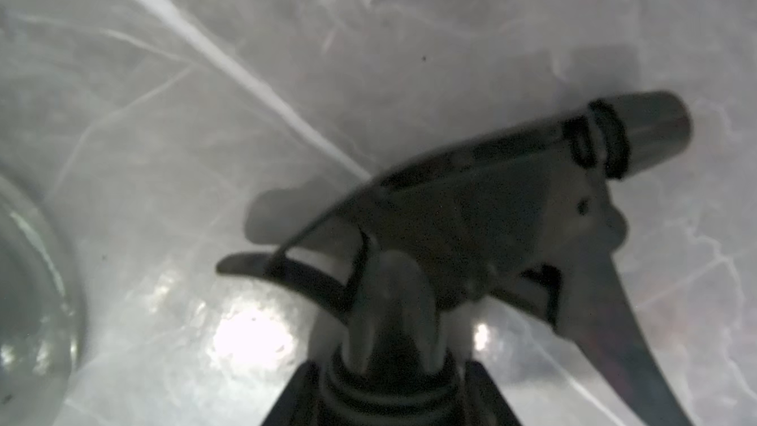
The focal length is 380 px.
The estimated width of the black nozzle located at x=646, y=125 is 1.4 centimeters.
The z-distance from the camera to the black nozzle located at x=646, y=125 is 7.6 centimeters.
